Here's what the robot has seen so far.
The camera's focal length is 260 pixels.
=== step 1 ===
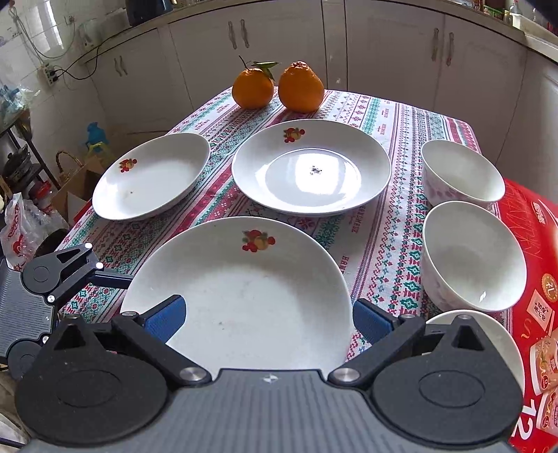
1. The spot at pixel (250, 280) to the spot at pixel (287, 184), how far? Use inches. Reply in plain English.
The spot at pixel (287, 184) lies at a distance from the spot at pixel (250, 280) of about 5.1 inches.
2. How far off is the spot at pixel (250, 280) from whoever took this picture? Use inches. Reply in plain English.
The depth of the spot at pixel (250, 280) is 8.8 inches.
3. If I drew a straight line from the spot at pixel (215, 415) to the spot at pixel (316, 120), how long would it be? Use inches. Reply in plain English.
The estimated distance from the spot at pixel (316, 120) to the spot at pixel (215, 415) is 14.1 inches.
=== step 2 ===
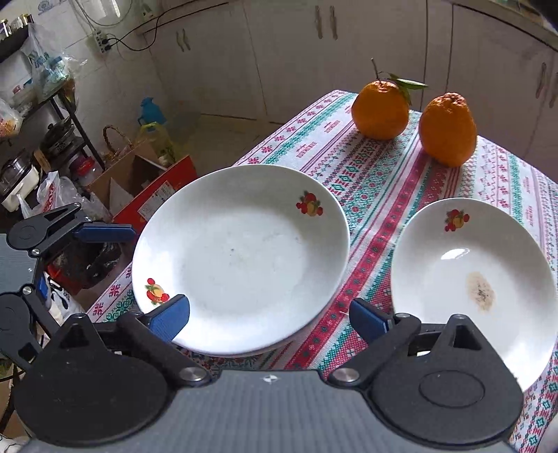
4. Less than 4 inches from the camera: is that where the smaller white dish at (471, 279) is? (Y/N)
N.
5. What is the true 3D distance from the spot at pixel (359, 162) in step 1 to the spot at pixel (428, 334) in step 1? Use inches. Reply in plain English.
The spot at pixel (359, 162) in step 1 and the spot at pixel (428, 334) in step 1 are 10.4 inches apart.
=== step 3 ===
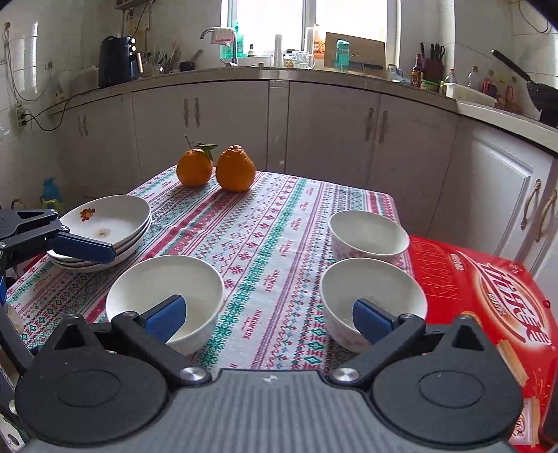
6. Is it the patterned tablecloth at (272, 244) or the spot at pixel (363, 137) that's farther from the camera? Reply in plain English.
From the camera's viewpoint, the farther of the patterned tablecloth at (272, 244) and the spot at pixel (363, 137) is the spot at pixel (363, 137).
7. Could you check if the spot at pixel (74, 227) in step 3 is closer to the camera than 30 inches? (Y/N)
Y.
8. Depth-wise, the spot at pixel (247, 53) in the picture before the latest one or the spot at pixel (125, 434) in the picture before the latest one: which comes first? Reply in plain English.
Comparing the spot at pixel (247, 53) in the picture before the latest one with the spot at pixel (125, 434) in the picture before the latest one, the nearer to the camera is the spot at pixel (125, 434) in the picture before the latest one.
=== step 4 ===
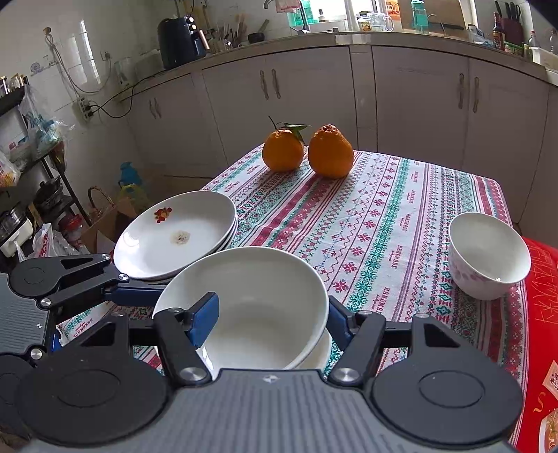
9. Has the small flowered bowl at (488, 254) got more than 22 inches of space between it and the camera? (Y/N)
N.
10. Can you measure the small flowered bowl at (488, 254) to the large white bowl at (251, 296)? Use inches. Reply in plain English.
Between the small flowered bowl at (488, 254) and the large white bowl at (251, 296), the distance is 11.0 inches.
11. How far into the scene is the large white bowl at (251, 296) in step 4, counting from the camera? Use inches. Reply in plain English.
The distance from the camera to the large white bowl at (251, 296) in step 4 is 7.0 inches.
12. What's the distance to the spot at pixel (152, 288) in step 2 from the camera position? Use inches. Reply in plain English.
Seen from the camera, the spot at pixel (152, 288) in step 2 lies at a depth of 7.7 inches.
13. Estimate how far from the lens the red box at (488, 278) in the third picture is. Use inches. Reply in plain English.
Looking through the camera, the red box at (488, 278) in the third picture is about 12.8 inches away.
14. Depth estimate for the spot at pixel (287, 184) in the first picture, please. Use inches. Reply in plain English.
From where the picture was taken, the spot at pixel (287, 184) in the first picture is about 11.7 inches away.
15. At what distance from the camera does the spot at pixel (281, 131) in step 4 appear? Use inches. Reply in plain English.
In camera coordinates, the spot at pixel (281, 131) in step 4 has a depth of 17.9 inches.
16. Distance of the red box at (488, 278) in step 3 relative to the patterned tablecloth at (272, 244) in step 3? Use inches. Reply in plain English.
The estimated distance from the red box at (488, 278) in step 3 to the patterned tablecloth at (272, 244) in step 3 is 15.0 inches.
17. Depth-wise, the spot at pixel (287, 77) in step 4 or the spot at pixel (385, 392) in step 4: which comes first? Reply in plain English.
Measured from the camera, the closer of the spot at pixel (287, 77) in step 4 and the spot at pixel (385, 392) in step 4 is the spot at pixel (385, 392) in step 4.
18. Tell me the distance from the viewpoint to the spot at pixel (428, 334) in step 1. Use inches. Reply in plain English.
Seen from the camera, the spot at pixel (428, 334) in step 1 lies at a depth of 3.0 inches.
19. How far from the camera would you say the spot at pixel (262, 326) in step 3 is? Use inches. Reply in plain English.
The camera sees the spot at pixel (262, 326) in step 3 at a depth of 10.0 inches.
